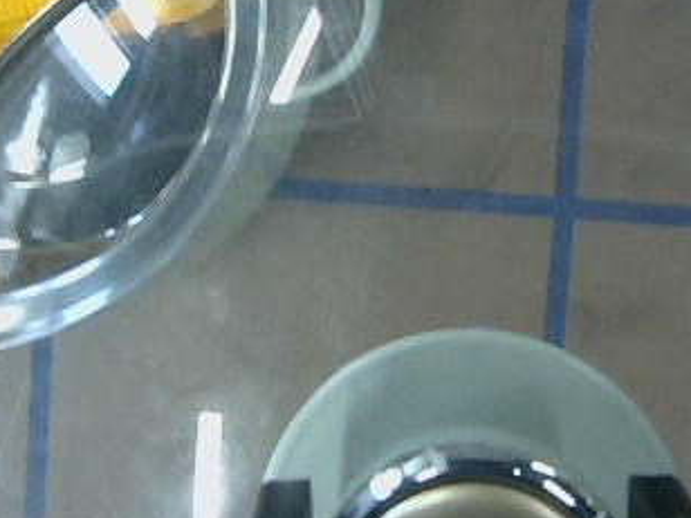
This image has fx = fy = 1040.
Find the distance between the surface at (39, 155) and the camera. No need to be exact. 22 centimeters
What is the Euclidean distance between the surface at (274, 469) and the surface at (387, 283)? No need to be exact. 27 centimeters
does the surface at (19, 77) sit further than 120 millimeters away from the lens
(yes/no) Yes
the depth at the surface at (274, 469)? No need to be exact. 17 centimeters
